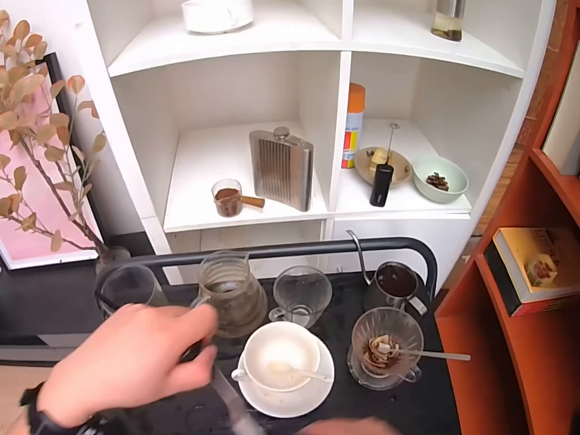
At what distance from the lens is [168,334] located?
227 millimetres

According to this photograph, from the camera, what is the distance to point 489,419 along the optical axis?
777 millimetres

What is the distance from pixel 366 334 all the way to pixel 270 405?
0.174 m

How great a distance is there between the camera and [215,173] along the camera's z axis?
33.09 inches

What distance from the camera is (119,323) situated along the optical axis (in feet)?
0.751

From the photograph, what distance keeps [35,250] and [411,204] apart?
4.282 ft

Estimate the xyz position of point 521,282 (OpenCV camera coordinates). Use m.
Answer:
(0.500, 0.110, 0.616)

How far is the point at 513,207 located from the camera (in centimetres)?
66.0

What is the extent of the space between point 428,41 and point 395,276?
0.417 m

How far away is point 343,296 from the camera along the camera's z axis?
608mm

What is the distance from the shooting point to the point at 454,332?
35.39 inches

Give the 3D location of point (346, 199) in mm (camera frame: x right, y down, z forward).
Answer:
(122, -41, 746)

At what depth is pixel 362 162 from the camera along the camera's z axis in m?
0.779

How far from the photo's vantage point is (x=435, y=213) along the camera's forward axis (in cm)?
74.4

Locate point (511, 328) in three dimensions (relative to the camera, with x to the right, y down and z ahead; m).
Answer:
(0.502, 0.215, 0.632)

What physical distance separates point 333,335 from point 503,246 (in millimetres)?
464

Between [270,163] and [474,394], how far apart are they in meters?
0.821
